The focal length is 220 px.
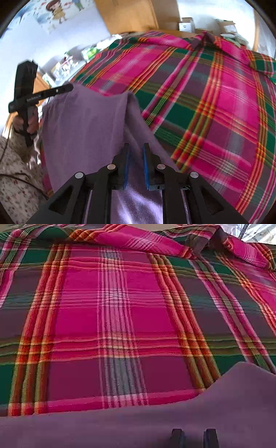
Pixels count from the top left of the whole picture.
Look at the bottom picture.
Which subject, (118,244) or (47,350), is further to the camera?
(118,244)

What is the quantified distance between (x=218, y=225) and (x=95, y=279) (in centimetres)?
22.8

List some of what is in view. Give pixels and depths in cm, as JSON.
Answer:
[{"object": "plaid bed", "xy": [132, 311], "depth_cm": 22.5}]

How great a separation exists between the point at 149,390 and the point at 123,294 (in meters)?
0.118

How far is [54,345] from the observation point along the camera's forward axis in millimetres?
179

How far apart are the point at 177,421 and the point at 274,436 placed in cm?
7.4

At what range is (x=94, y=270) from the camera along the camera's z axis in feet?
0.874

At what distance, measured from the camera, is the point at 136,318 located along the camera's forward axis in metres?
0.218

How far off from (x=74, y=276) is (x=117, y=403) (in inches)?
6.56

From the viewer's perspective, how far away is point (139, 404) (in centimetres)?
15.4

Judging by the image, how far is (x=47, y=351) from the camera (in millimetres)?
174

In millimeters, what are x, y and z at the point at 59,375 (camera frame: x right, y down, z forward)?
(-60, 27, 160)

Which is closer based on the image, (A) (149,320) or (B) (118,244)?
(A) (149,320)

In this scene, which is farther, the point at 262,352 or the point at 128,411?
the point at 262,352

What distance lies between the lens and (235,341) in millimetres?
219

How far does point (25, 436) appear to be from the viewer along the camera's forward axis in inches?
4.28

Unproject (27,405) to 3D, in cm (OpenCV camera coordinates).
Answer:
(-8.0, 4.3, 13.9)

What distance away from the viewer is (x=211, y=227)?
0.336 meters
